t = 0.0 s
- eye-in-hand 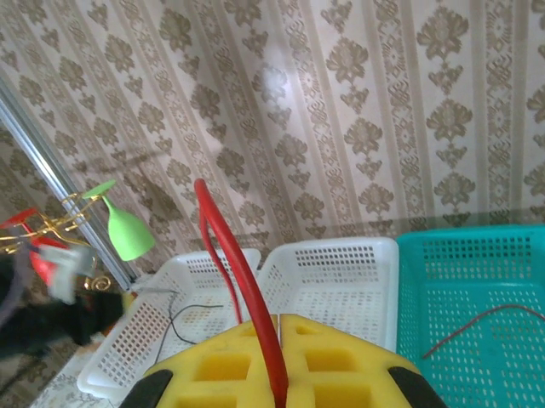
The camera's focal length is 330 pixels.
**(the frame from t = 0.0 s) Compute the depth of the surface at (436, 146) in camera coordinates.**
approx. 575 millimetres

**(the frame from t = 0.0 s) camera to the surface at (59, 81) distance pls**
approx. 725 millimetres

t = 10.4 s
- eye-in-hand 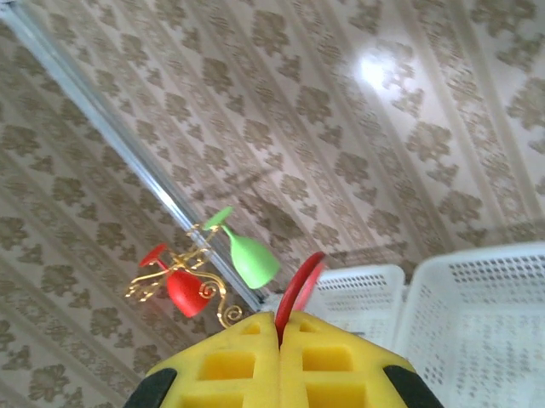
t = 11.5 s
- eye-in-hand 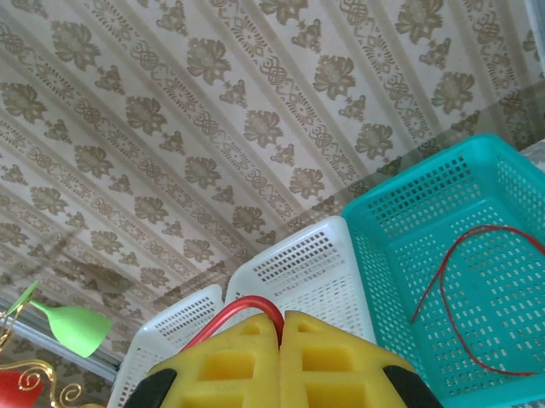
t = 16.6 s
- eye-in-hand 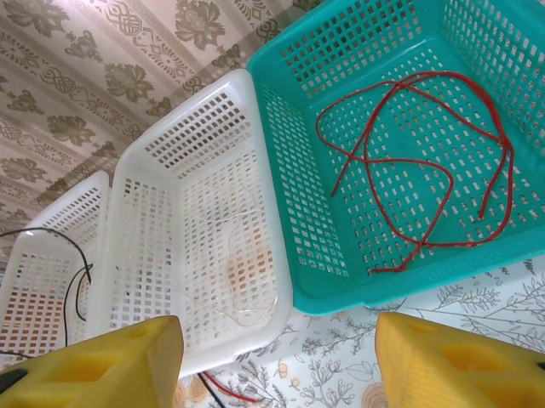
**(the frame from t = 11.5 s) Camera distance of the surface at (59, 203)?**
approx. 644 millimetres

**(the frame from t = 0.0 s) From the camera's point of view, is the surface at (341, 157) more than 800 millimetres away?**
no

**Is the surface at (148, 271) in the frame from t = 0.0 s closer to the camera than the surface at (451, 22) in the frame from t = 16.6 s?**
no

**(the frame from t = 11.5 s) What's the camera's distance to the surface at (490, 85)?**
approx. 521 millimetres

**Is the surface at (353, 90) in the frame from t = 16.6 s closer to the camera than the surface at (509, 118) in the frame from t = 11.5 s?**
yes

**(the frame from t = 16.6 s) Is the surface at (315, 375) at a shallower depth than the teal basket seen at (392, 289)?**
no

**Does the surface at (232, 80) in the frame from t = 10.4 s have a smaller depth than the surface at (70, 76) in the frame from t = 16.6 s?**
no

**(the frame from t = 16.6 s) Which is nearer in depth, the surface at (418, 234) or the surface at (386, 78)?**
the surface at (418, 234)

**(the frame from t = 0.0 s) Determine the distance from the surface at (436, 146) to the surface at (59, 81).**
approx. 788 millimetres

